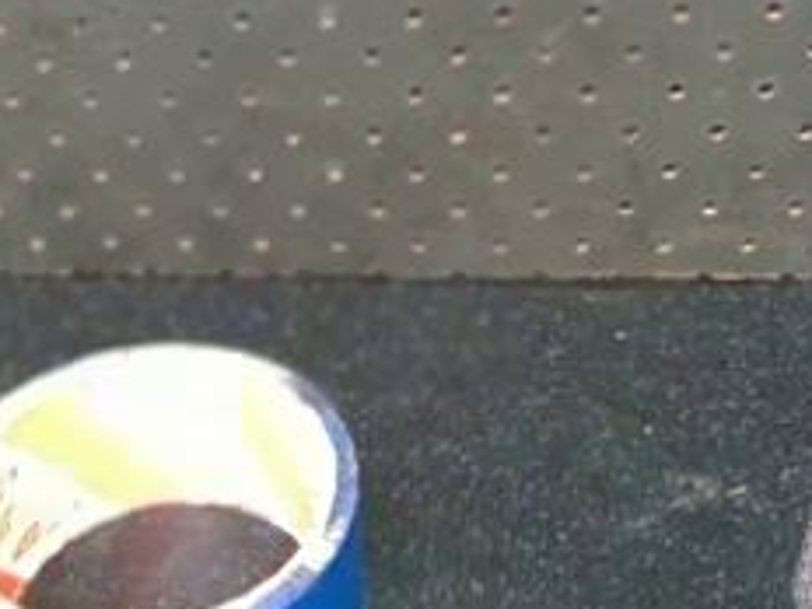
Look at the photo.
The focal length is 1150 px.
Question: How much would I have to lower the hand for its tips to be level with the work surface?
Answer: The tips are 155 millimeters up.

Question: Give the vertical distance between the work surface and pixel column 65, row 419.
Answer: Its height is 43 millimeters.

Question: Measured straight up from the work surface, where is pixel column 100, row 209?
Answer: It's 25 millimeters up.

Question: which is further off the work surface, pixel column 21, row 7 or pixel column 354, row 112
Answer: Pixel column 21, row 7 is higher.

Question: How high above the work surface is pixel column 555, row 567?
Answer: It's 0 millimeters up.

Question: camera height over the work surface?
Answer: The camera is at 232 millimeters.

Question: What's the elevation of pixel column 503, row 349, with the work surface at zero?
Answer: It's 0 millimeters up.

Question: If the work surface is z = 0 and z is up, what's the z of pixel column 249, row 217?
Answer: It's 22 millimeters up.

